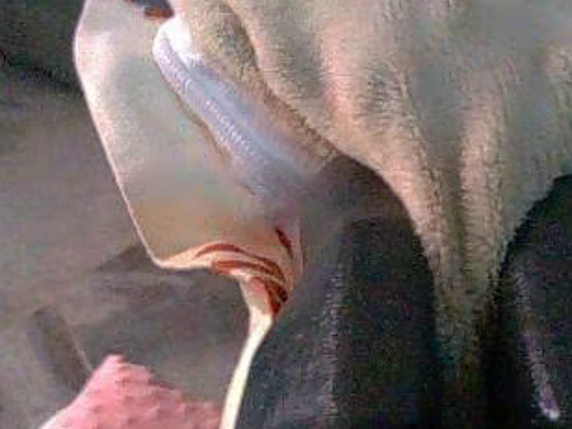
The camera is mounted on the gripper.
From where this photo was taken, how far away is the spot at pixel 496,58? Use cm.
8.6 cm
In this image, which is closer: the spot at pixel 515,199 or the spot at pixel 275,201?
the spot at pixel 515,199
Report the depth value at the spot at pixel 312,350. Use cm.
6.2 cm
What's the z-distance of the spot at pixel 545,205 from the camera? Use cm.
7.3 cm
What is the direct line distance between the spot at pixel 312,350 and the spot at pixel 448,281? Use cm.
1.5 cm
What's the distance from my viewpoint to the spot at pixel 526,223? Use cm.
7.1 cm
How far back from the lens is the spot at pixel 448,281? Use cm.
6.9 cm
